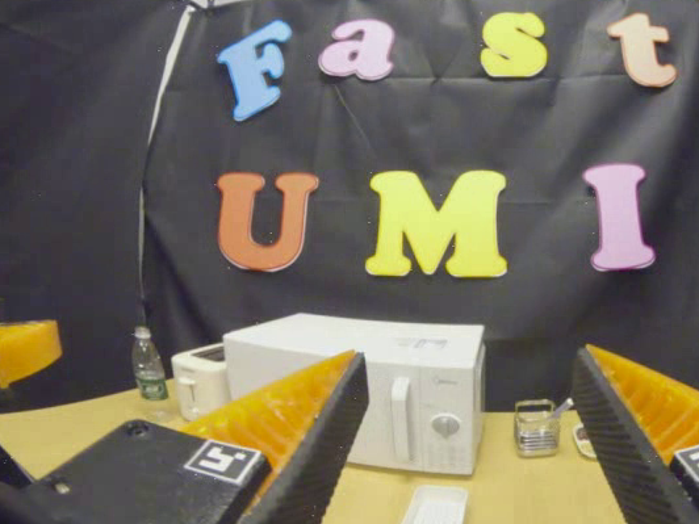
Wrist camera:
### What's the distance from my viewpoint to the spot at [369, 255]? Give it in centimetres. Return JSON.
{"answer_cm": 110}

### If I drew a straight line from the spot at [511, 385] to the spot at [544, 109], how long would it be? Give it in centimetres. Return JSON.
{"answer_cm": 83}

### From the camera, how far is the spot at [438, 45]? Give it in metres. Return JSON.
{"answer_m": 1.05}

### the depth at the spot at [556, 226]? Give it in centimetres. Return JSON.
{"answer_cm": 93}

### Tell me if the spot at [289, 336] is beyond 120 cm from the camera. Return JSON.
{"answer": false}

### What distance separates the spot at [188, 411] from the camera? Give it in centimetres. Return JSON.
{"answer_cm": 76}

